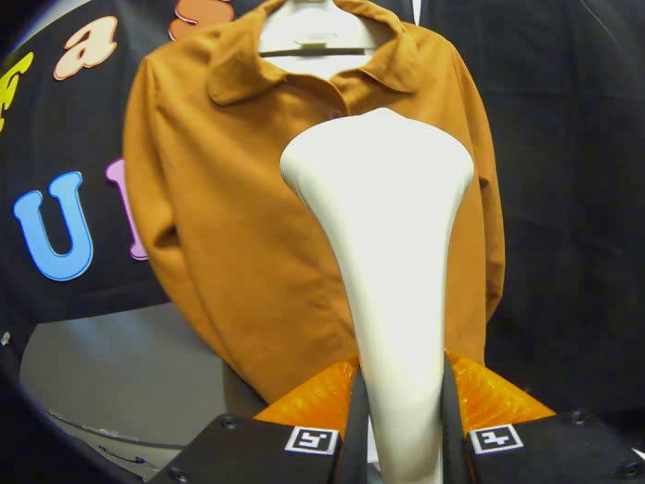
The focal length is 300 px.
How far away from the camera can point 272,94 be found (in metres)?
0.27

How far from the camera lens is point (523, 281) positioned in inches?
28.60

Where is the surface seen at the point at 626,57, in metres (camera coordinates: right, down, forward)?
(0.619, -0.476, 0.270)

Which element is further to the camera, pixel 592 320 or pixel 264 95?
pixel 592 320

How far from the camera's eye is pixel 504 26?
56.1 cm

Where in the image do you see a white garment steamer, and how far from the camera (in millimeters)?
(392, 250), 110 millimeters

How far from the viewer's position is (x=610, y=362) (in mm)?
458

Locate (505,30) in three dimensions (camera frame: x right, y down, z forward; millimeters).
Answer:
(484, -734, 564)

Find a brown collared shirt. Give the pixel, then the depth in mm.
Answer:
(233, 213), 290 mm

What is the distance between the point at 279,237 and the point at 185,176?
0.392 ft

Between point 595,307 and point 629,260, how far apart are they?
6.84 inches

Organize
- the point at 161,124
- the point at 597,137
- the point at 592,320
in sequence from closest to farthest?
the point at 161,124 < the point at 597,137 < the point at 592,320

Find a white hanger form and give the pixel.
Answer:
[316, 27]

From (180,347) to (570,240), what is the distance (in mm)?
833

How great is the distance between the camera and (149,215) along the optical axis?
0.878 ft

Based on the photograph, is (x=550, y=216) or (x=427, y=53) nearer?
(x=427, y=53)

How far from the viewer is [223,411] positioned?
0.792 feet

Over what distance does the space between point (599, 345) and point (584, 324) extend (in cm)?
8.5

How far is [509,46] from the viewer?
1.902 feet

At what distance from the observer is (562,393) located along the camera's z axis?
1.994 feet
